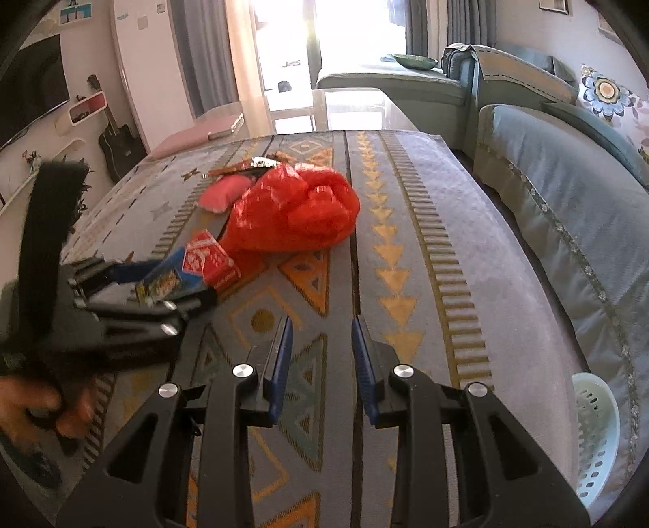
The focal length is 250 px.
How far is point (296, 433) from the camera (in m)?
0.117
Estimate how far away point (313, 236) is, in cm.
18.3
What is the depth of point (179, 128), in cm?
161.6
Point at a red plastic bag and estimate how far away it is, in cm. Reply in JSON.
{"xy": [305, 208], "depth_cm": 17.3}
